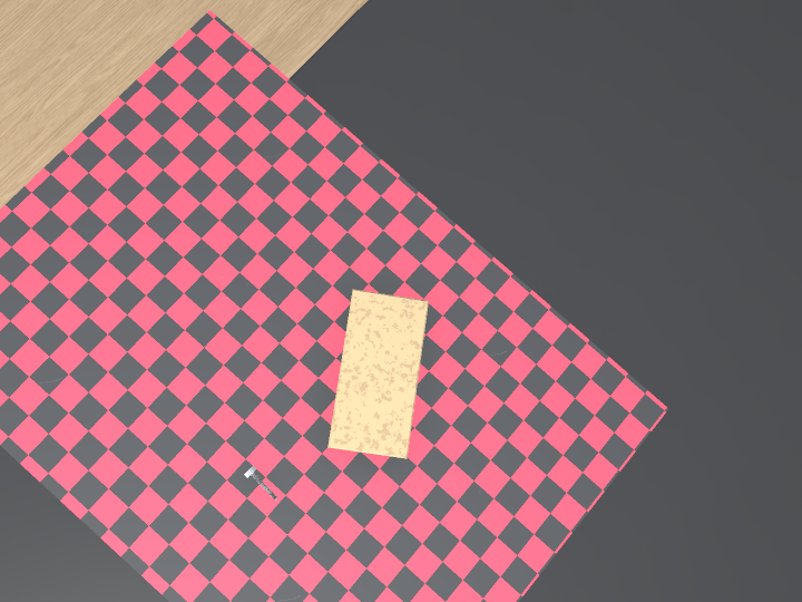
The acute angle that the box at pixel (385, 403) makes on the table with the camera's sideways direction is 82°.
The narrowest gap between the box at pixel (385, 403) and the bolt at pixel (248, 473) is 3.9 cm.
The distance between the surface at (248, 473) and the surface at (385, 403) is 8.7 cm.
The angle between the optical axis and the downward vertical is 10°.
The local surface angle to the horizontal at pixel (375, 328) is 0°.
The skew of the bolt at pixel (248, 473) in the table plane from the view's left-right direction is 45°.
